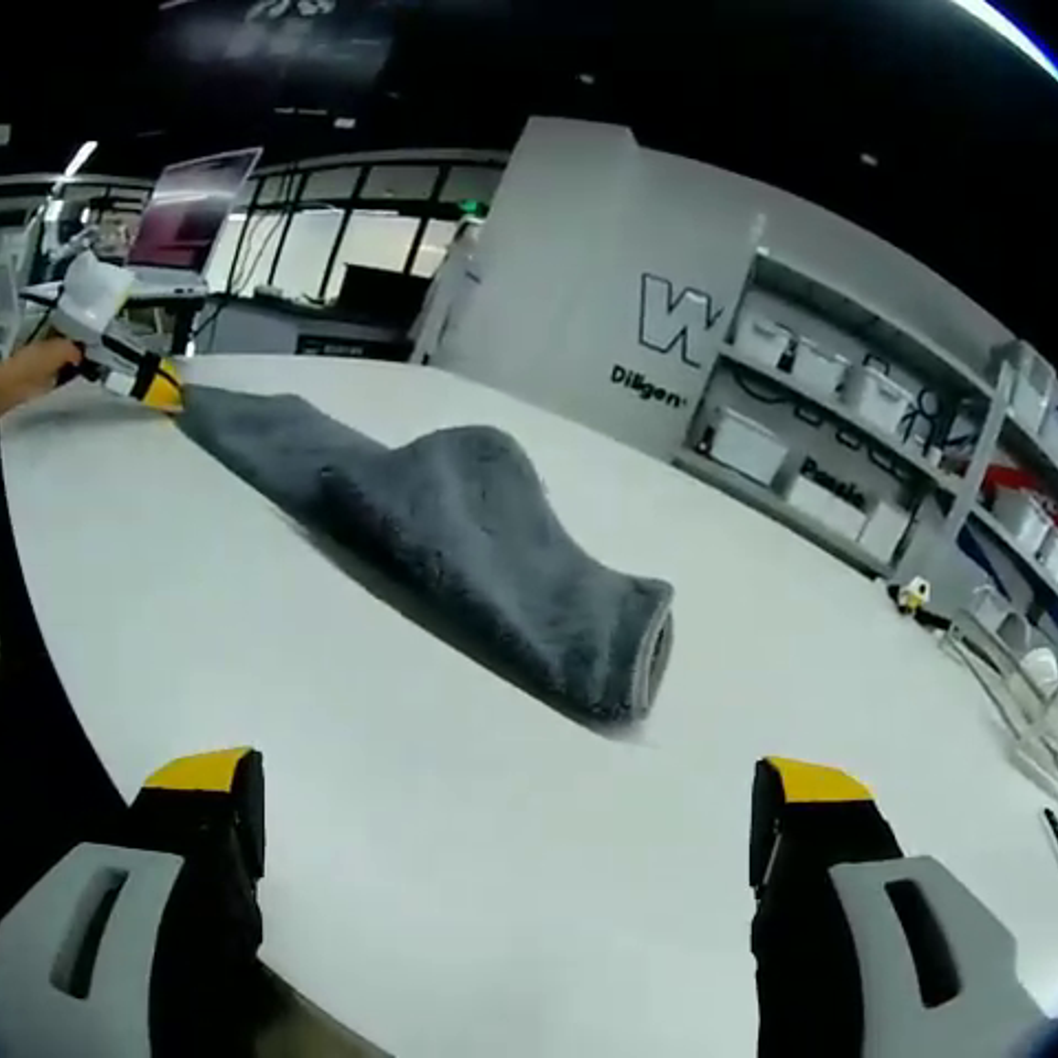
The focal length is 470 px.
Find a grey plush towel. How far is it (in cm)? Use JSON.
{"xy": [450, 512], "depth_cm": 27.2}
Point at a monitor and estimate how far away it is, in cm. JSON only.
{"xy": [170, 219], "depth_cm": 50.6}
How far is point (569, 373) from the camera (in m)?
2.747
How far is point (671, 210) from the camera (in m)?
2.170
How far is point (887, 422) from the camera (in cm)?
154.7
